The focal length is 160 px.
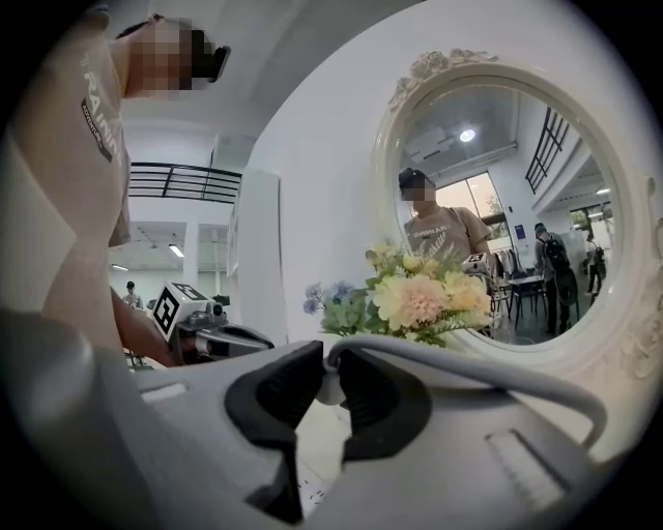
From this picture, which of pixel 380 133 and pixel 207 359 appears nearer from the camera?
pixel 207 359

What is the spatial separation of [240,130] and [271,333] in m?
4.750

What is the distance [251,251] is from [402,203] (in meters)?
0.835

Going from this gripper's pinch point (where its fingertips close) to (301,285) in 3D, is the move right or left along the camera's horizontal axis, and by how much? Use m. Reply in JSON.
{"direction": "left", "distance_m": 0.138}

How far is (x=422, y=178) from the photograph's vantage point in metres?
0.303

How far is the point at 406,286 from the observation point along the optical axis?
19.2 cm

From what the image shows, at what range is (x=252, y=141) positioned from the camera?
3332mm

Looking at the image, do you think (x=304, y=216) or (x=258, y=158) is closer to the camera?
(x=304, y=216)

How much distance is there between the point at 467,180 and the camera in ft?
0.778

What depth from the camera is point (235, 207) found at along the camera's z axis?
1.183 m

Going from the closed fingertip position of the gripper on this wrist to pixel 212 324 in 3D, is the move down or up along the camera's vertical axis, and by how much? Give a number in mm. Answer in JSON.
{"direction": "down", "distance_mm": 44}

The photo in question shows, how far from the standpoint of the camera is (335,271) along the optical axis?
532 millimetres

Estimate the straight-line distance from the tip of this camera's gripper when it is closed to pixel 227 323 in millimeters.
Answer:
222

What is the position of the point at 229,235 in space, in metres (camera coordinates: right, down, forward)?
(-1.062, -0.273, 1.436)

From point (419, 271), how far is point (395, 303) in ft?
0.263

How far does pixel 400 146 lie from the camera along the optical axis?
31.9 cm

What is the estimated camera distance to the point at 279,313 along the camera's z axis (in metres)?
0.898

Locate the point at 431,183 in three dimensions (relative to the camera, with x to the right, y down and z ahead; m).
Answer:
(0.219, -0.173, 0.291)

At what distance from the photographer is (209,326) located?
0.189m

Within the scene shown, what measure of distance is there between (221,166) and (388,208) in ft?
14.151

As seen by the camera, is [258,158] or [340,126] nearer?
[340,126]

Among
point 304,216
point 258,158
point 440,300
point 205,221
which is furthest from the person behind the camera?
point 205,221

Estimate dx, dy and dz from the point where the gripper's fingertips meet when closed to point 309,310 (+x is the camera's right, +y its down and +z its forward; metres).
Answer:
(-0.057, 0.081, 0.316)

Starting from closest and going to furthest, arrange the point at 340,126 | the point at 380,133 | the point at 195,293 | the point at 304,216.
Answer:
1. the point at 195,293
2. the point at 380,133
3. the point at 340,126
4. the point at 304,216

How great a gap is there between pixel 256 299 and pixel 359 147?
88.0 centimetres

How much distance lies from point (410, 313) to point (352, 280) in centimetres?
29.0

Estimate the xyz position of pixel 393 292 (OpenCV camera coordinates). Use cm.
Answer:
(8.2, 4.1, 20.1)
